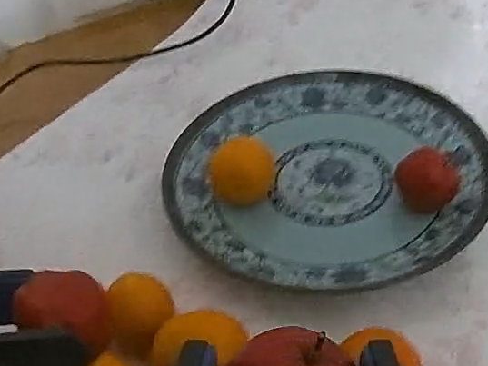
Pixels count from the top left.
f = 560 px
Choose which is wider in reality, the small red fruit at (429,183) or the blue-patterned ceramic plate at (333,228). The blue-patterned ceramic plate
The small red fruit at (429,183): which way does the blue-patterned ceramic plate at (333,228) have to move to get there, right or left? Right
